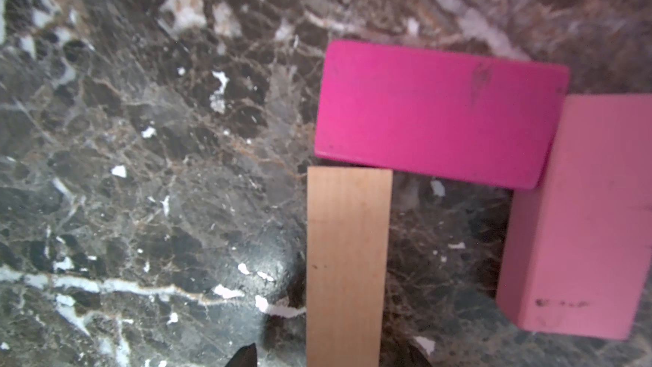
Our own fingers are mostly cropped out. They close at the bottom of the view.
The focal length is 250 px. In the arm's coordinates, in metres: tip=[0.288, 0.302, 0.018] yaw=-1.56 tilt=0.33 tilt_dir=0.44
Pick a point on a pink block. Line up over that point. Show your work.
Pink block: at (590, 217)
Spot straight below the gripper: (326, 357)
Gap right in the picture ≈ 0.071 m
Gap up in the picture ≈ 0.054 m
Picture right, in the arm's axes = (cos(yaw), sin(yaw)) = (cos(-1.56), sin(-1.56)) = (0.011, -1.000)
Picture up, in the arm's axes = (-sin(yaw), cos(yaw)) = (1.000, 0.011)
Move = gap right × picture right + gap up × picture up = 0.071 × (0.011, -1.000) + 0.054 × (1.000, 0.011) = (0.055, -0.070) m
Goal = tip + move = (0.288, 0.302) + (0.055, -0.070) = (0.343, 0.232) m
Length of the move = √(0.055² + (-0.070)²) = 0.089 m
Lined up to begin with (within 0.02 m)? 0.089 ≥ 0.02, so no
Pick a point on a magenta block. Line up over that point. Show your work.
Magenta block: at (435, 113)
Spot straight below the gripper: (326, 357)
Gap right in the picture ≈ 0.030 m
Gap up in the picture ≈ 0.080 m
Picture right, in the arm's axes = (cos(yaw), sin(yaw)) = (cos(-1.56), sin(-1.56)) = (0.011, -1.000)
Picture up, in the arm's axes = (-sin(yaw), cos(yaw)) = (1.000, 0.011)
Move = gap right × picture right + gap up × picture up = 0.030 × (0.011, -1.000) + 0.080 × (1.000, 0.011) = (0.080, -0.029) m
Goal = tip + move = (0.288, 0.302) + (0.080, -0.029) = (0.368, 0.273) m
Length of the move = √(0.080² + (-0.029)²) = 0.085 m
Lined up to begin with (within 0.02 m)? 0.085 ≥ 0.02, so no
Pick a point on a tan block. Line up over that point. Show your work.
Tan block: at (344, 280)
Spot straight below the gripper: (326, 357)
Gap right in the picture ≈ 0.006 m
Gap up in the picture ≈ 0.034 m
Picture right, in the arm's axes = (cos(yaw), sin(yaw)) = (cos(-1.56), sin(-1.56)) = (0.011, -1.000)
Picture up, in the arm's axes = (-sin(yaw), cos(yaw)) = (1.000, 0.011)
Move = gap right × picture right + gap up × picture up = 0.006 × (0.011, -1.000) + 0.034 × (1.000, 0.011) = (0.034, -0.006) m
Goal = tip + move = (0.288, 0.302) + (0.034, -0.006) = (0.322, 0.296) m
Length of the move = √(0.034² + (-0.006)²) = 0.035 m
Lined up to begin with (within 0.02 m)? 0.035 ≥ 0.02, so no
